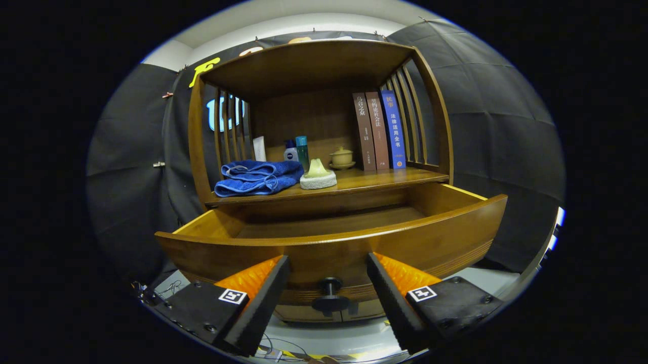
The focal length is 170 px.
Can you tell how much farther the camera is from the small lidded cup seen at (342, 157) than from the cabinet seen at (324, 65) (centimetres)?
16.9 cm
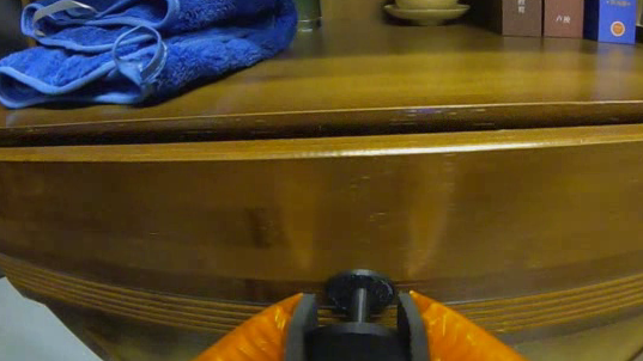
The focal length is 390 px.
Can you tell how much farther the camera is from point (362, 28) than from point (93, 139) (centimetres)?
19.8 cm
